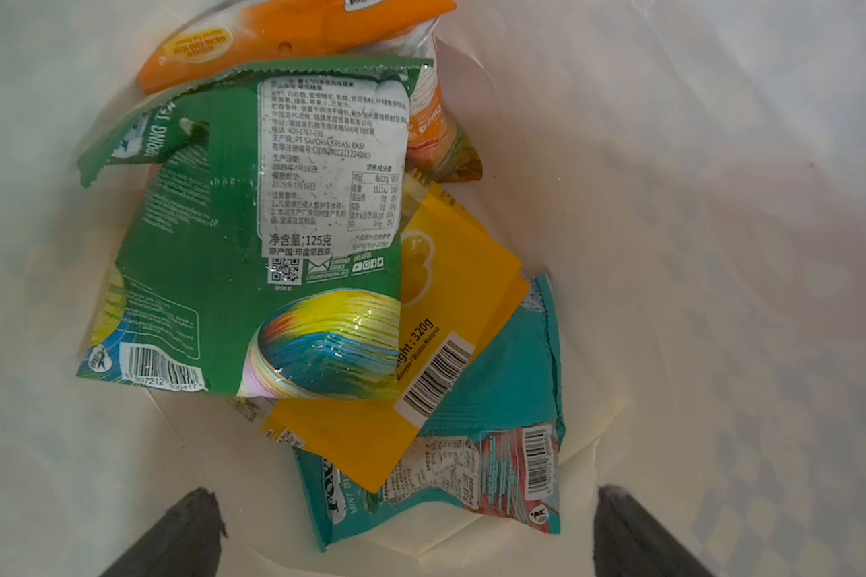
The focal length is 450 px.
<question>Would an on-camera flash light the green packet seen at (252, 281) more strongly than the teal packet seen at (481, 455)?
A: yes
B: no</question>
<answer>A</answer>
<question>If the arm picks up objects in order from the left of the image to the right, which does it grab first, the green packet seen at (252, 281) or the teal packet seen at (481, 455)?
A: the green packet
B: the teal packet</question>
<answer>A</answer>
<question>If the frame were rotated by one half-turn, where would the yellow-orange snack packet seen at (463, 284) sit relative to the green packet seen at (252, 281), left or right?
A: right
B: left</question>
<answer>B</answer>
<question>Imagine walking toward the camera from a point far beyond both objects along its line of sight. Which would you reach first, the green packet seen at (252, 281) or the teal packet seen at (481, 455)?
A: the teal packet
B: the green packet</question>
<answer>A</answer>
